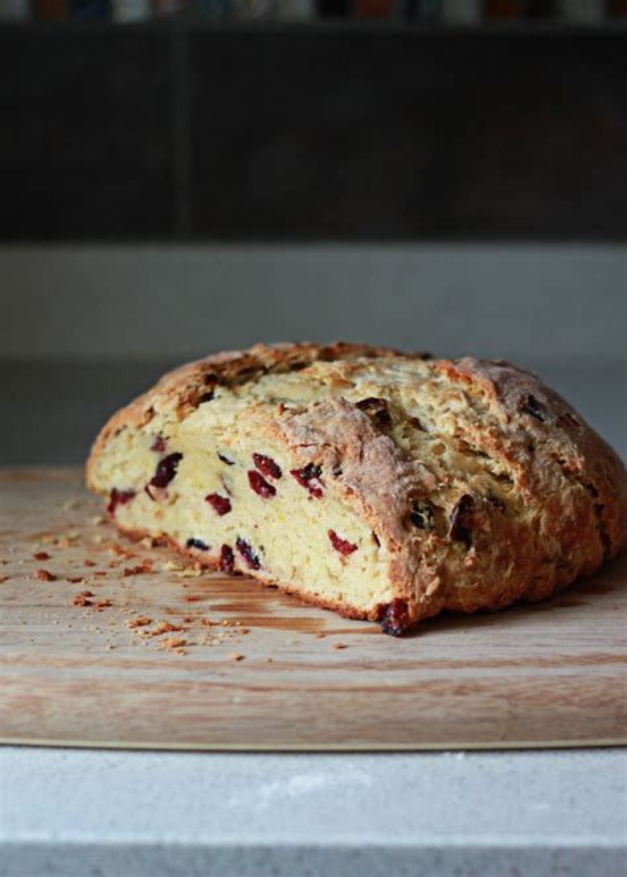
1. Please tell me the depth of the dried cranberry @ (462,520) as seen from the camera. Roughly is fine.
Roughly 65 cm
